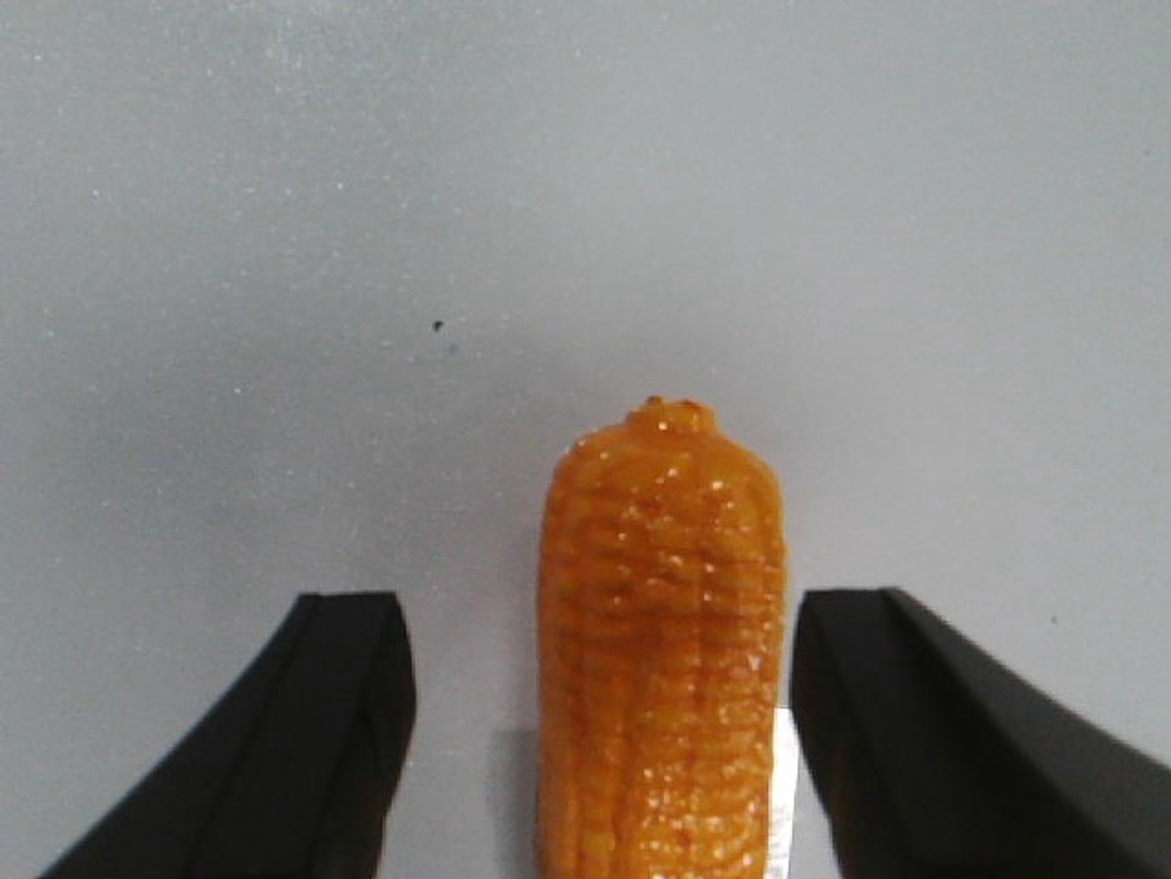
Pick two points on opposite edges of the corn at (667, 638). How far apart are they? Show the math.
Physical span: about 3.9 cm
Opposite edges: (540, 638), (780, 638)
Span in the image = 780 - 540 = 240 px
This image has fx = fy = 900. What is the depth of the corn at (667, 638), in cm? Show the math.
Distance = focal length * physical span / span in the image = 900 * 3.9 / 240 = 14.6 cm
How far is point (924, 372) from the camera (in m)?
0.188
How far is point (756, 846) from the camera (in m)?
0.145
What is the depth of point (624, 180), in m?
0.186
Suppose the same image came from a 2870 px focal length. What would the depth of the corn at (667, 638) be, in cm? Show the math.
Distance = focal length * physical span / span in the image = 2870 * 3.9 / 240 = 46.6 cm
